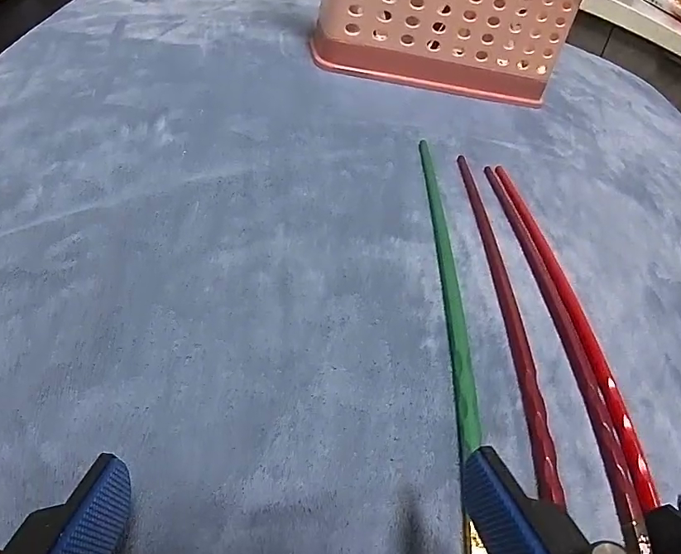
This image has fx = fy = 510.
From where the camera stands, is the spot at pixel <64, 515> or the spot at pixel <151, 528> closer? the spot at pixel <64, 515>
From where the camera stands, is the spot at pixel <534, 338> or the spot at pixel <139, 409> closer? the spot at pixel <139, 409>
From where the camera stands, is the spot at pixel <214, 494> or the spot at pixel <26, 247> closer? the spot at pixel <214, 494>
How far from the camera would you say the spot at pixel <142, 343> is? 6.4 in
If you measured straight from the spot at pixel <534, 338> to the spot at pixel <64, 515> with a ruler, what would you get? 7.2 in
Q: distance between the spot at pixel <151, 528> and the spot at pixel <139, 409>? 1.5 in
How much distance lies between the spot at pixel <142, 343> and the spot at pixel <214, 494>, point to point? 2.3 in
